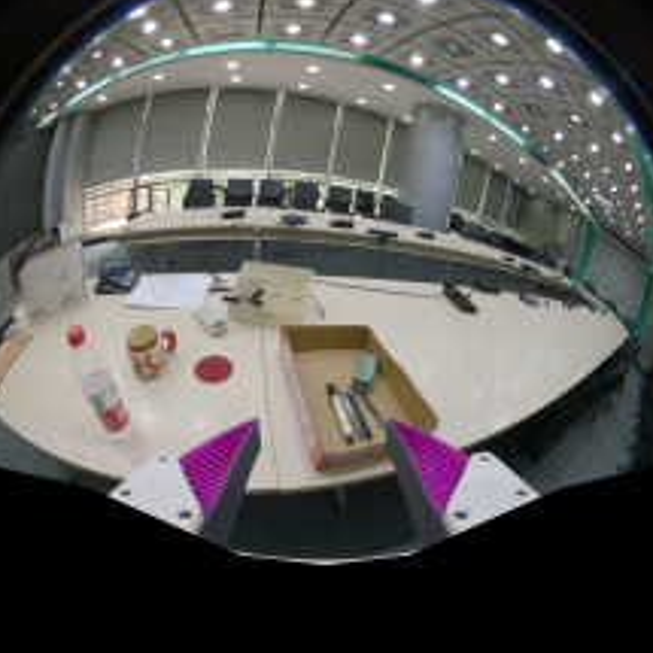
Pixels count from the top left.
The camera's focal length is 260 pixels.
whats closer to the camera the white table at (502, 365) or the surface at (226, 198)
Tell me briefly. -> That's the white table at (502, 365).
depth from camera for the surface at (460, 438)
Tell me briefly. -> The surface at (460, 438) sits about 0.47 m away.
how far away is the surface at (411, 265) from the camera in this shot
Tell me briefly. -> Close to 3.35 m.
